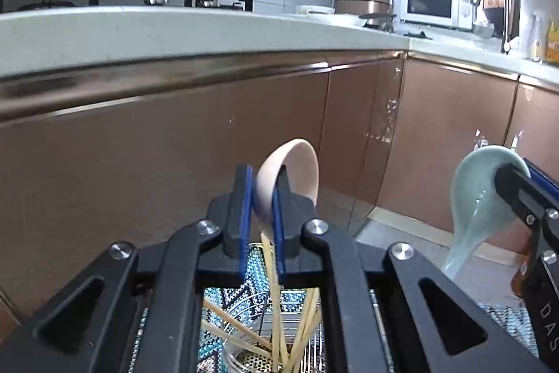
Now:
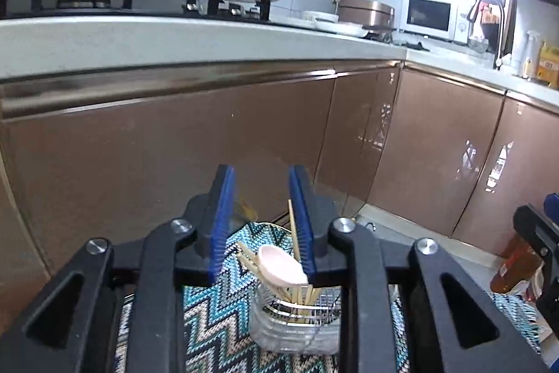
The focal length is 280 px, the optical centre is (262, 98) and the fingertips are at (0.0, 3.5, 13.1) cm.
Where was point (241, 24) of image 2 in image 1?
[214, 11]
